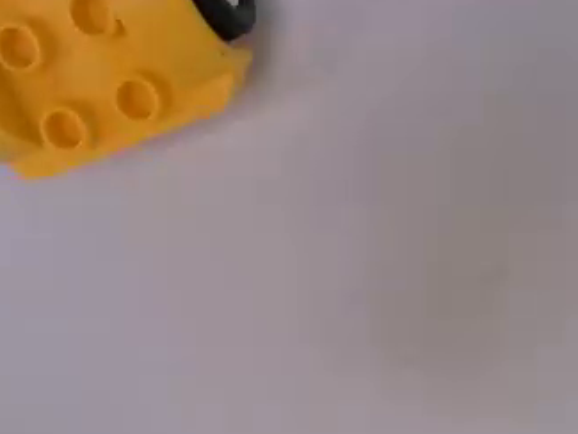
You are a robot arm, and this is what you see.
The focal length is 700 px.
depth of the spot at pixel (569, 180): 0.144 m
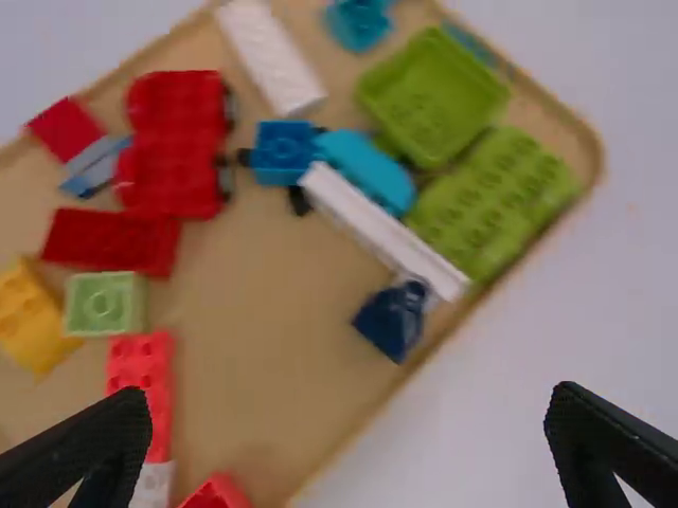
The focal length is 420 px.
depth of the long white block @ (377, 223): 0.210 m
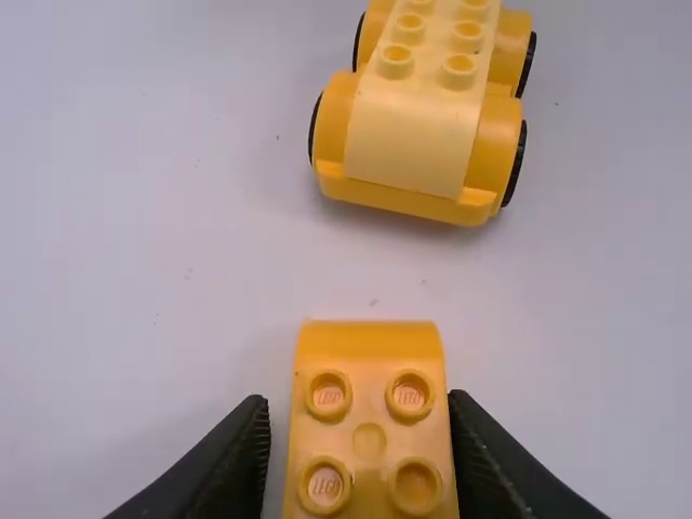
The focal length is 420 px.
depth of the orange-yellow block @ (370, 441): 0.082 m
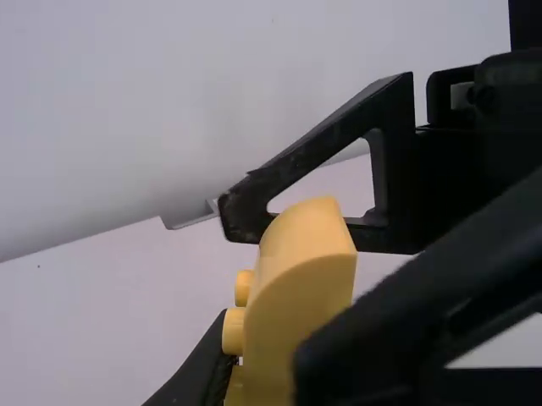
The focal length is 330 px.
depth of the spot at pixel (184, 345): 0.276 m
